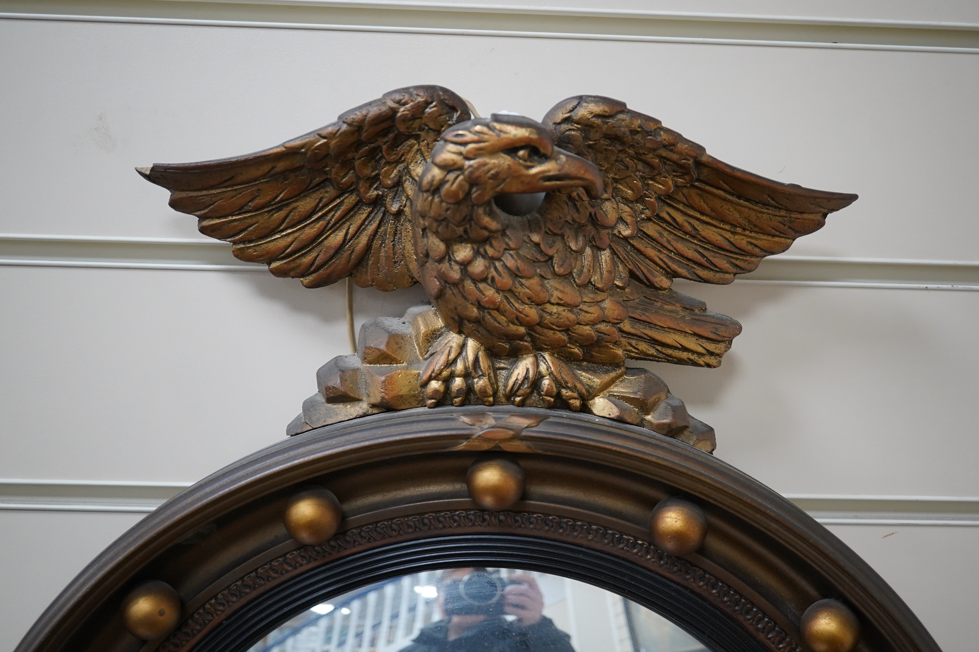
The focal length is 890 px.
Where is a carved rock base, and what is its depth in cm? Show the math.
Location: (425, 332)
Opposite edges: (322, 368), (713, 429)
Size in pixels = sqrt((713 - 322)^2 + (429 - 368)^2) = 396 px
Actual size ≈ 23.7 cm
Distance from the camera = focal length * actual size / size in pixels = 890 * 23.7 / 396 = 53.3 cm
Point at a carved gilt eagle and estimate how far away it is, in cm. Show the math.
Location: (501, 237)
Opposite edges: (139, 169), (849, 203)
Size in pixels = sqrt((849 - 139)^2 + (203 - 169)^2) = 711 px
Actual size ≈ 42.1 cm
Distance from the camera = focal length * actual size / size in pixels = 890 * 42.1 / 711 = 52.7 cm
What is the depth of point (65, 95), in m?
0.578
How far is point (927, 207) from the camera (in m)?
0.608
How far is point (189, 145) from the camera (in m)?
0.579
